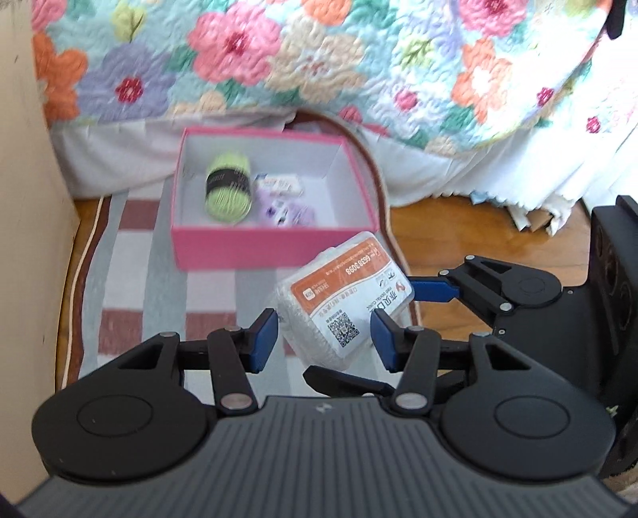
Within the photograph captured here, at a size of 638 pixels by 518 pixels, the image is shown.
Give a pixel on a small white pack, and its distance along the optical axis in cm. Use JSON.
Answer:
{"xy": [278, 185], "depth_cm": 51.4}

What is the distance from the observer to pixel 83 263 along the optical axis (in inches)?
13.50

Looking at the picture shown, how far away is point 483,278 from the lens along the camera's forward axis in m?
0.18

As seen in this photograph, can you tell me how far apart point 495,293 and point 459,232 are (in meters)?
0.55

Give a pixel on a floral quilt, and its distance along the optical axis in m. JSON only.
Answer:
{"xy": [319, 59], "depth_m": 0.379}

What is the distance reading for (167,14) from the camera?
289 mm

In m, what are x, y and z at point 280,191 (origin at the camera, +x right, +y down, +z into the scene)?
(-0.072, -0.094, 0.508)

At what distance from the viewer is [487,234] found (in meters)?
0.71

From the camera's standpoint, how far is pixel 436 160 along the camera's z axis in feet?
1.73

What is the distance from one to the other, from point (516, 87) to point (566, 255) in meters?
0.80

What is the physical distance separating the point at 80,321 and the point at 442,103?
0.63 meters

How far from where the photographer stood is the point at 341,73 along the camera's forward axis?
0.40 meters

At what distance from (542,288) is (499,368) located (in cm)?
10.7

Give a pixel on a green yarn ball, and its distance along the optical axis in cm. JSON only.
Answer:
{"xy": [227, 191], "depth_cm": 41.8}

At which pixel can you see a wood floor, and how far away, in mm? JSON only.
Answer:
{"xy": [458, 231], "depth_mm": 670}

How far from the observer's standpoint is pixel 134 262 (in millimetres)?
377

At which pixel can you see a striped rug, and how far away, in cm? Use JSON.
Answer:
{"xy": [132, 279], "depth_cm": 36.3}

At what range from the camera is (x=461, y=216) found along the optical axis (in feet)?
2.33

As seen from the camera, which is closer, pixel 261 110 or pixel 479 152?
pixel 261 110

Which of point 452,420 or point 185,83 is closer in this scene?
point 452,420

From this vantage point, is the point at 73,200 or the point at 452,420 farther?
the point at 73,200

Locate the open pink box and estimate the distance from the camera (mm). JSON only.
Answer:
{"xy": [271, 247], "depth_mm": 395}

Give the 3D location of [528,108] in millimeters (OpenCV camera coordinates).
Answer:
(395, -263, 421)
